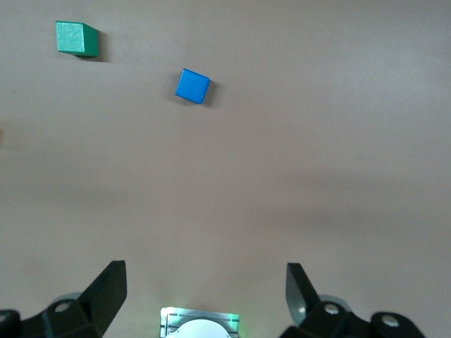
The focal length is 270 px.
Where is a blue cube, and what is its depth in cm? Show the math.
Pixel: (193, 84)
Opposite edges: (179, 81), (206, 91)
Size in the image = √((206 - 179)² + (91 - 81)²) = 29 px
True size ≈ 5.2 cm
Distance = focal length × true size / size in the image = 270 × 5.2 / 29 = 48.4 cm
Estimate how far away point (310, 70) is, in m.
0.528
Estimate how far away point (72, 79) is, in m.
0.537
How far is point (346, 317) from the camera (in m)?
0.100
